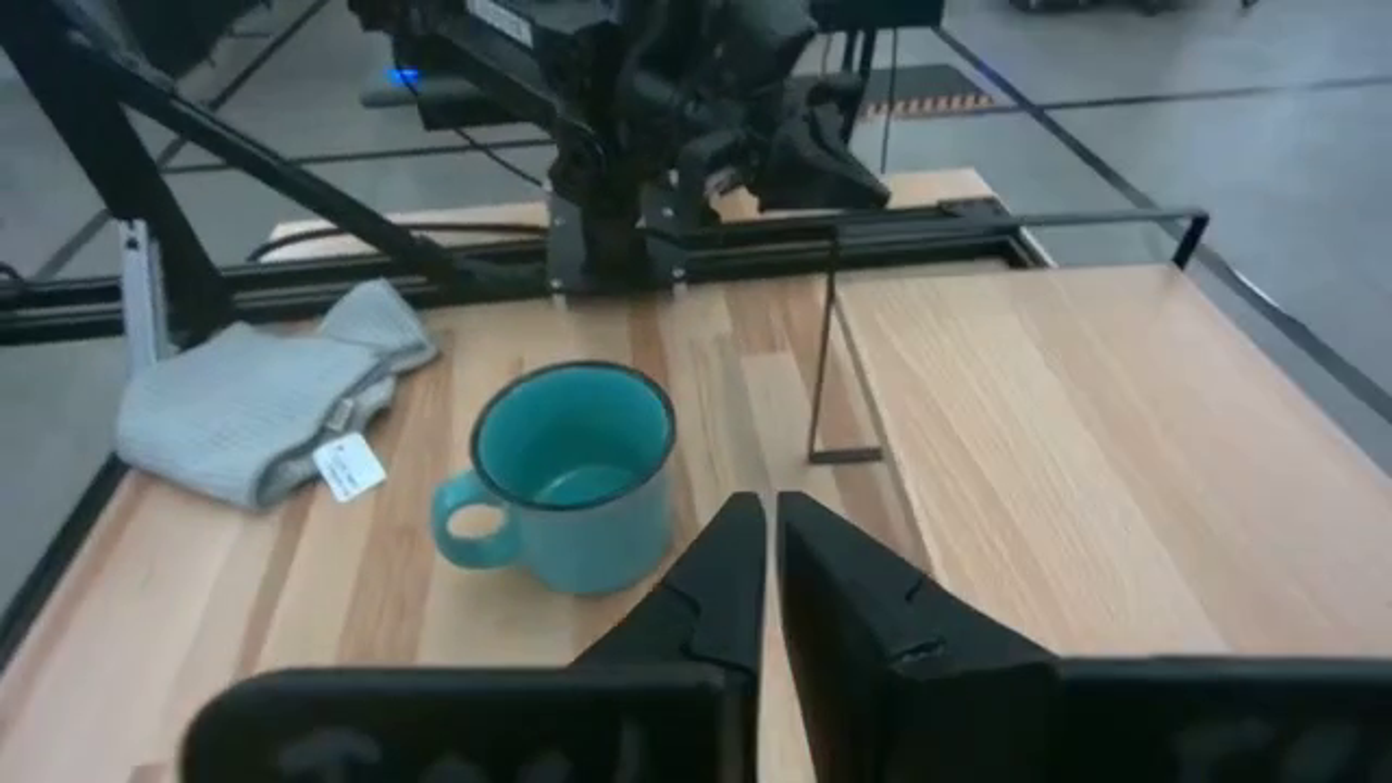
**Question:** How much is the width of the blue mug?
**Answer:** approx. 10.4 cm

